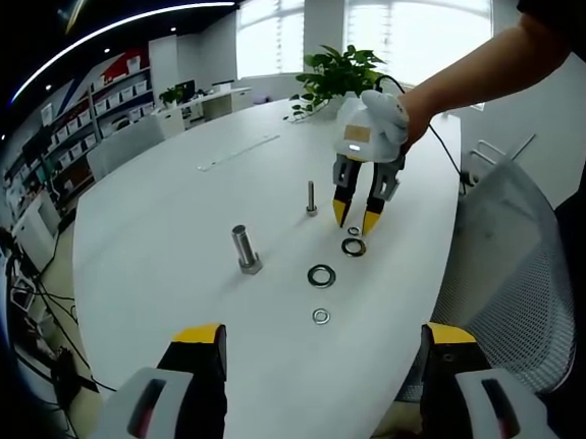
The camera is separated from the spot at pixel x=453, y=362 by 6cm.
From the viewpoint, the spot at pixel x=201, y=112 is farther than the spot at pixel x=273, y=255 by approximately 239cm.
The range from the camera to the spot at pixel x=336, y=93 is 85cm.
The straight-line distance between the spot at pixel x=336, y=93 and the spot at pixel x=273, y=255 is 86cm.
